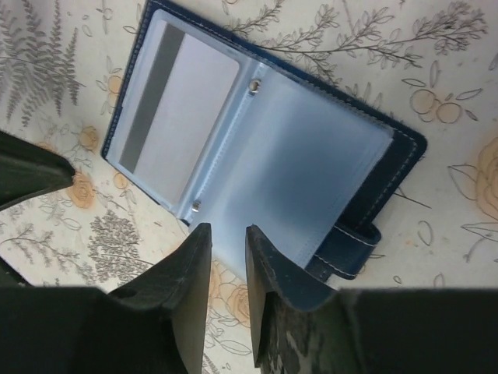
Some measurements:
Need the left-right offset of the card holder at (247, 146) wrt the fingertips. I need it in inches.
Answer:
Looks like 0.4 inches right.
Give the along-axis distance from the fingertip plane to the card holder at (247, 146). I need it in inches.
Answer:
Around 1.5 inches to go.
